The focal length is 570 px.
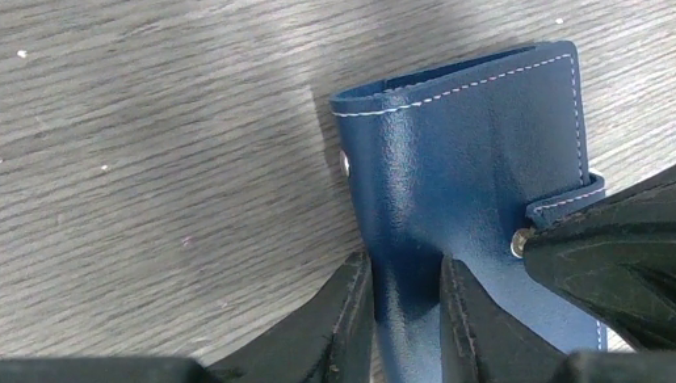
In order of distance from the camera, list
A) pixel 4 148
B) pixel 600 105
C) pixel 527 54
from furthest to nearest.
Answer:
pixel 600 105 > pixel 527 54 > pixel 4 148

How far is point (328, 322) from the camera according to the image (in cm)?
10.0

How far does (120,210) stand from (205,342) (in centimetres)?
3.8

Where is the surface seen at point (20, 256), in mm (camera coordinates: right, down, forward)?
(-64, 13, 125)

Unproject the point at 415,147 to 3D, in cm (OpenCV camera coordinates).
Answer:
(1.9, -1.0, 13.4)

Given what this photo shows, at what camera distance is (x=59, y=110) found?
4.81 inches

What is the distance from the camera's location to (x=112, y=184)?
128mm

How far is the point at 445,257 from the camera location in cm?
14.1

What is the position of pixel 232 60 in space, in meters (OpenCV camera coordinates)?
(-0.023, -0.029, 0.132)

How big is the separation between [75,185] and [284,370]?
0.072 metres

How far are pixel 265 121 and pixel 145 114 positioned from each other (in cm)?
2.6

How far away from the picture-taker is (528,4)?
159 millimetres

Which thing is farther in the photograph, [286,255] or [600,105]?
[600,105]

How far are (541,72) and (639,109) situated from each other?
0.065 m

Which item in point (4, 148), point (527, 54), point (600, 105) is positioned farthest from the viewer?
point (600, 105)

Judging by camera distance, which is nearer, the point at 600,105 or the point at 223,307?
the point at 223,307

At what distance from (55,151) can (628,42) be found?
6.57 inches

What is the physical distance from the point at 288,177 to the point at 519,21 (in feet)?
0.265

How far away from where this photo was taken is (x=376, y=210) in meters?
0.137

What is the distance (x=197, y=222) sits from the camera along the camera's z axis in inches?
5.37

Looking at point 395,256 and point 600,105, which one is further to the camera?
point 600,105

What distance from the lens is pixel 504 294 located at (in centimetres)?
15.6

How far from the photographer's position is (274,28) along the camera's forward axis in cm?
13.4
